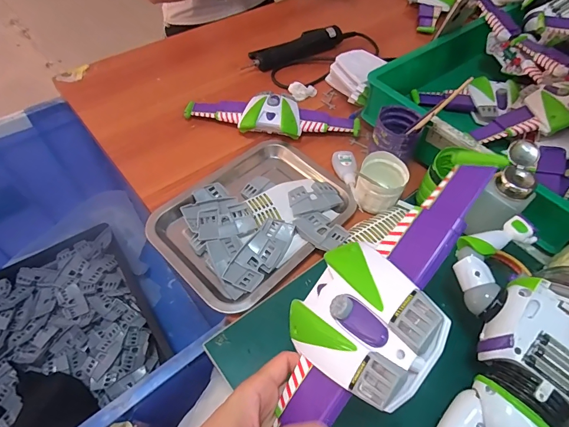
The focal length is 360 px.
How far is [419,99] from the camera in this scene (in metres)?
0.64

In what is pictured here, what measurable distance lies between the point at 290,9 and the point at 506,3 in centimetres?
47.3

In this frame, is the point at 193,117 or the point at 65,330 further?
the point at 65,330

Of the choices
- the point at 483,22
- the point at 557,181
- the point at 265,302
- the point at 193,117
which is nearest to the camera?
the point at 265,302

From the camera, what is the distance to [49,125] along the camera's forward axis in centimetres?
70.8

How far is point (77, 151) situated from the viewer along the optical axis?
2.525ft

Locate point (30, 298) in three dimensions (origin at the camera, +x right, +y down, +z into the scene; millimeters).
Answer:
(-521, 175, 747)

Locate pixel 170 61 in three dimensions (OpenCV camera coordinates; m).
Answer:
(-0.229, -0.305, 0.730)

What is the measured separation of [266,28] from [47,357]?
831mm

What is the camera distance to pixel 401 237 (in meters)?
0.27

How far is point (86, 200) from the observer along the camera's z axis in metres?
0.85

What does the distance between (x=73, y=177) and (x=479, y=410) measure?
2.755 ft

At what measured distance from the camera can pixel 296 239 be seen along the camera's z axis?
0.48 meters

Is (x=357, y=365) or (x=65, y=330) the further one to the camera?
(x=65, y=330)

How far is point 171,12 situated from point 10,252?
734 millimetres

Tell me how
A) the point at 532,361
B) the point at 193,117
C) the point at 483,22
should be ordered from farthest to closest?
the point at 483,22, the point at 193,117, the point at 532,361

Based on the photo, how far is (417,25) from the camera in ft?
2.74

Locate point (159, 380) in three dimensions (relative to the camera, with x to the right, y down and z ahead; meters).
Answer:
(-0.146, 0.196, 0.426)

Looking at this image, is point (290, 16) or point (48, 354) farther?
point (290, 16)

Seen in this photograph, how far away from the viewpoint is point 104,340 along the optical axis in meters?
0.72

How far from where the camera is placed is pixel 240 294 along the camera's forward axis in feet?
1.44

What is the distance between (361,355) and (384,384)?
0.068ft

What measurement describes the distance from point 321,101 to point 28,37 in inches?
80.16
